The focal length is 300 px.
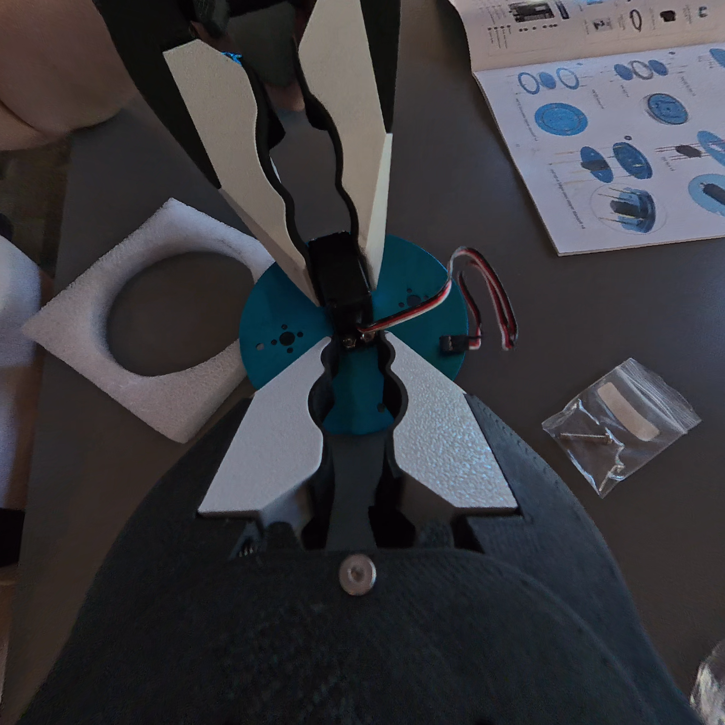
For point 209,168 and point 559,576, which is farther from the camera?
point 209,168

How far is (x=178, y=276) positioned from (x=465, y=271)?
0.18 metres

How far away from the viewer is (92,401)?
0.16 m

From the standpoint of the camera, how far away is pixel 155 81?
4.10 inches

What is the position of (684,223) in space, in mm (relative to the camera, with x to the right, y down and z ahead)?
(206, -89, 195)

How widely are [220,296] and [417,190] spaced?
6.05 inches

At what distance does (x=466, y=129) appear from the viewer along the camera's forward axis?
241 millimetres

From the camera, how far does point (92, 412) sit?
161 millimetres

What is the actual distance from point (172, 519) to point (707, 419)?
0.22 m

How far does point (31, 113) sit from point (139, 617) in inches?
14.88

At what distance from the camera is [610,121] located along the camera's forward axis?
23.6cm

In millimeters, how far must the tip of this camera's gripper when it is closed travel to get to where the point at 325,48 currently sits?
107

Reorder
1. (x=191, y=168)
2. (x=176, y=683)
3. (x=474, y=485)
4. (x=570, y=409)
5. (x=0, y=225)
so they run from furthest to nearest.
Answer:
1. (x=0, y=225)
2. (x=191, y=168)
3. (x=570, y=409)
4. (x=474, y=485)
5. (x=176, y=683)

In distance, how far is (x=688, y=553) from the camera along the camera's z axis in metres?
0.13

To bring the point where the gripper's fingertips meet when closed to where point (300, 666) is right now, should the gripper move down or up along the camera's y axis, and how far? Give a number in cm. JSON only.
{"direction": "down", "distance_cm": 5.4}

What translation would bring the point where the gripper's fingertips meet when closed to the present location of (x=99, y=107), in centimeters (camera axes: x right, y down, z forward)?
(-21.3, -19.5, 9.5)

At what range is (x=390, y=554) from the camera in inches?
2.10

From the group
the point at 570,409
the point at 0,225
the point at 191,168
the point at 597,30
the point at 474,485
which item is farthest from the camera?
the point at 0,225

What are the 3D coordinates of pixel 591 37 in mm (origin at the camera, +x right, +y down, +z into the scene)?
(203, -289, 270)

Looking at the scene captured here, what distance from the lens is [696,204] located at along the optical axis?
0.20 metres

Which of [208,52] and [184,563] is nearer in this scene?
[184,563]

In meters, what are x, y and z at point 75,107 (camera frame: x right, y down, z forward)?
(-0.228, -0.203, 0.242)

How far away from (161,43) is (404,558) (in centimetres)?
16.4

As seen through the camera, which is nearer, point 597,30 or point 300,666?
point 300,666

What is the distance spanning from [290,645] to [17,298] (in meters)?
0.24

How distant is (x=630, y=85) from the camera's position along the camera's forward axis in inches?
9.85

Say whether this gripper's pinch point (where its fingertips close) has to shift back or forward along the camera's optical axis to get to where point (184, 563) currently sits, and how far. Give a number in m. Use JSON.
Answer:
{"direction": "back", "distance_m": 0.098}
